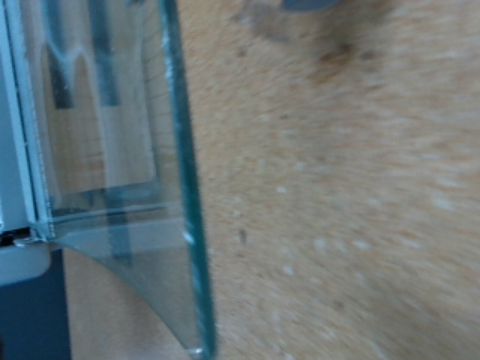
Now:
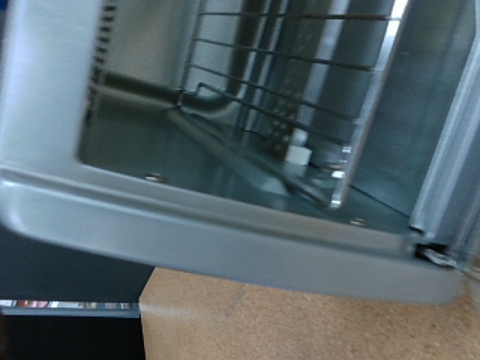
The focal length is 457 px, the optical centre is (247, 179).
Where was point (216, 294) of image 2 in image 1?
[93, 339]
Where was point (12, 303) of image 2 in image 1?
out of view
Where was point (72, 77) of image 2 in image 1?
out of view
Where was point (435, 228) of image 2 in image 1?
[4, 219]
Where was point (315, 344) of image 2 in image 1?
[131, 345]
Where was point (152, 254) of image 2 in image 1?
out of view
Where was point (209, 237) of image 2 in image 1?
out of view
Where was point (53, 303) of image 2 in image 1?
out of view
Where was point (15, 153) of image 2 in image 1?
out of view
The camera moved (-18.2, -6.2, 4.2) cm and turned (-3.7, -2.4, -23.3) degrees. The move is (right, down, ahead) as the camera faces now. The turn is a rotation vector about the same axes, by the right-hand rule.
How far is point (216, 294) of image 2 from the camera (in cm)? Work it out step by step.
In image 1: (93, 339)
Lens distortion: small
Without the rotation = (93, 339) rotated by (3.7, 2.4, 23.3) degrees = (73, 238)
Shift in x = 73 − 216 = -143 px
Pixels from centre = 73 − 247 = -174 px
Depth = (focal length × move right − pixels from centre × move ahead) ÷ shift = (457 × (-18.2) − (-174) × 4.2) ÷ (-143) = (-8317.4 − (-730.8)) ÷ (-143) = -7586.6 ÷ (-143) = 53.1 cm
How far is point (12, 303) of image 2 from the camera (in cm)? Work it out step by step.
In image 1: out of view, so can't triangulate
Depth by eye ≈ 69.6 cm
